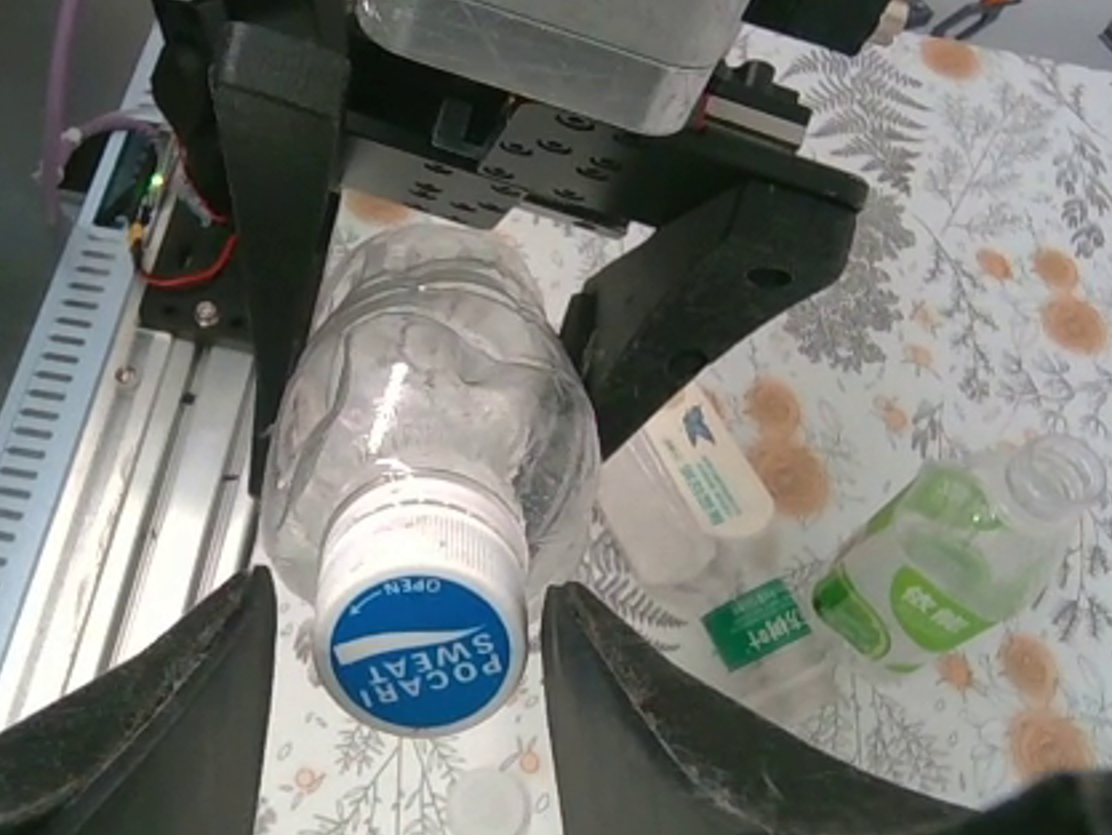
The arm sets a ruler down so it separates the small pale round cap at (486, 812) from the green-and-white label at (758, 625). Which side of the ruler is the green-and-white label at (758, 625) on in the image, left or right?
right

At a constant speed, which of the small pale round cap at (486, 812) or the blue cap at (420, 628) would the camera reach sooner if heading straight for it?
the blue cap

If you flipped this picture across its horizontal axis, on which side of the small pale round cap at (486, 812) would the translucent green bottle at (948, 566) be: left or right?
right

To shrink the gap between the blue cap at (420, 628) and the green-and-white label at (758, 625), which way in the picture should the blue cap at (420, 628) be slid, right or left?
right

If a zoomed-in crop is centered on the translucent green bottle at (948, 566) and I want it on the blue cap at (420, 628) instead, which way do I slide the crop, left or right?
left

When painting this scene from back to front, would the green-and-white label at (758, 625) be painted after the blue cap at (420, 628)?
no

